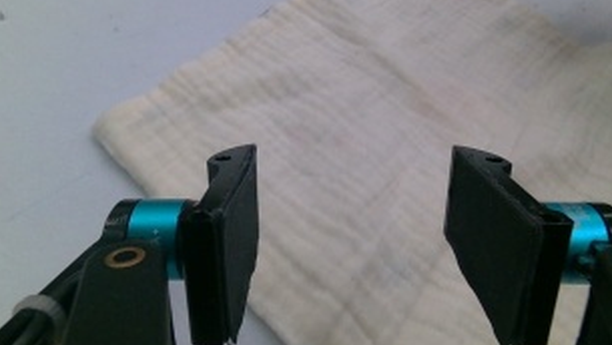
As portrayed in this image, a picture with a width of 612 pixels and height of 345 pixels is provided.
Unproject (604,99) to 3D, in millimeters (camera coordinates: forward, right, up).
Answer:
(268, 188, 46)

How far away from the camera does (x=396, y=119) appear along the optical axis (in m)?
0.23

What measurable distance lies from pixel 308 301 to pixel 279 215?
0.04 m

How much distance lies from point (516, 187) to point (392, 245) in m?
0.11

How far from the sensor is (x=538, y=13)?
1.033 feet

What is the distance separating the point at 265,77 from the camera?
23.3cm

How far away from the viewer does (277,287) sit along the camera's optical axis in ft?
0.56

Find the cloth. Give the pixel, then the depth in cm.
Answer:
[388, 99], 23.7 cm

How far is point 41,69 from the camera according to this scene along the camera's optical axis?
0.21m

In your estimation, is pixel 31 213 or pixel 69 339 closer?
pixel 69 339

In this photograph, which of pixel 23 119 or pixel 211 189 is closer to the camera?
pixel 211 189

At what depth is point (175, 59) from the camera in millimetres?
230

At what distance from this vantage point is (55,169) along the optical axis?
18.3 centimetres

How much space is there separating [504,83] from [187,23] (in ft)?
0.63

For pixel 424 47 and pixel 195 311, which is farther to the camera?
pixel 424 47

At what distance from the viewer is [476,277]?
3.52 inches

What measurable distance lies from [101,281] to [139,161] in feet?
0.45

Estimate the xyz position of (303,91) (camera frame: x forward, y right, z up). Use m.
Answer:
(0.231, -0.001, 0.043)
